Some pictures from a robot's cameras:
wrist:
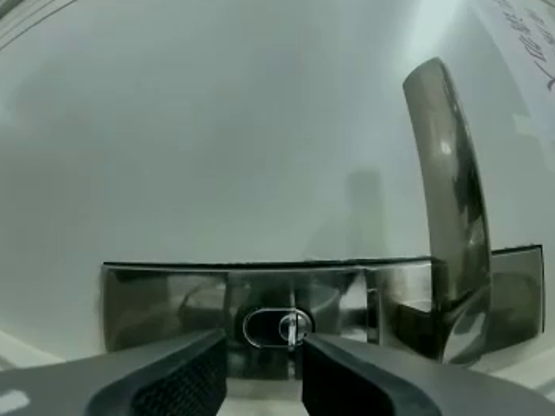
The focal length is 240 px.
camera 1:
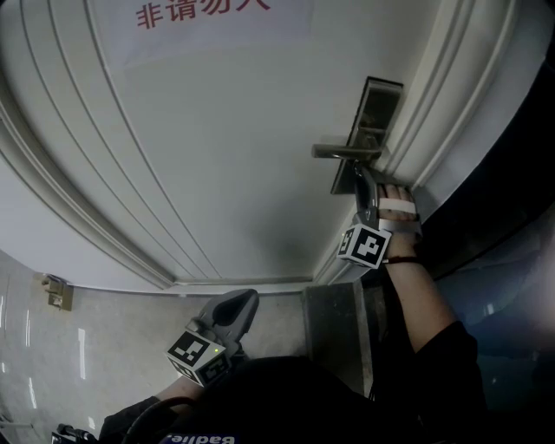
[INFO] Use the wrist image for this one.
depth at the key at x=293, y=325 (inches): 5.0
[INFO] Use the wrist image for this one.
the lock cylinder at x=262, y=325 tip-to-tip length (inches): 1.6
